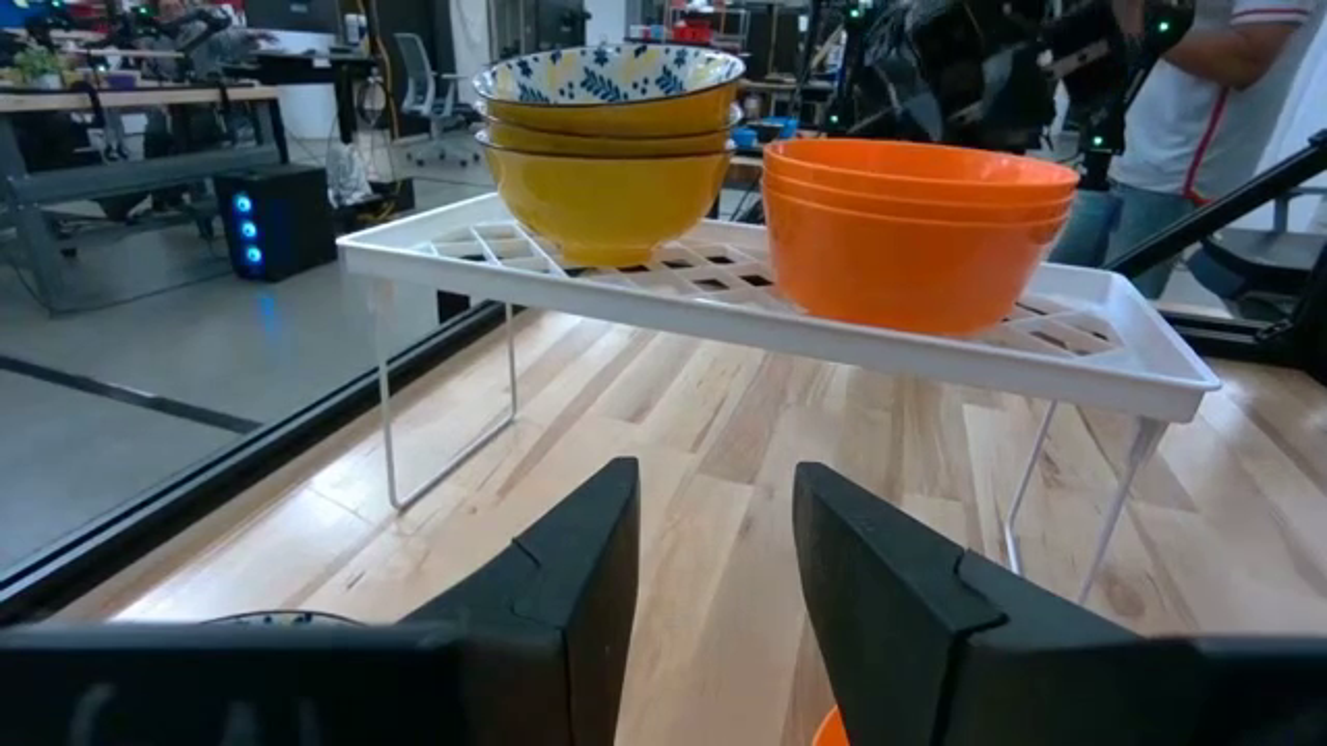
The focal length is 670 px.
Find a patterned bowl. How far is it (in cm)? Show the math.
Location: (660, 100)
Edges: (477, 91), (735, 91)
Size in the image = 735 − 477 = 258 px
Real size ≈ 10.8 cm
Depth = focal length × real size ÷ size in the image = 670 × 10.8 ÷ 258 = 28.0 cm
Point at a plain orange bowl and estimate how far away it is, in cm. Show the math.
Location: (915, 276)
Edges: (771, 249), (1026, 279)
Size in the image = √((1026 − 771)² + (279 − 249)²) = 257 px
Real size ≈ 9.5 cm
Depth = focal length × real size ÷ size in the image = 670 × 9.5 ÷ 257 = 24.8 cm
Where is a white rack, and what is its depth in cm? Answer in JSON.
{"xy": [1141, 376], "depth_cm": 21.1}
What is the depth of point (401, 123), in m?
4.22
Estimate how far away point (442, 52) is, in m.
4.12
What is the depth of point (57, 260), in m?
2.82
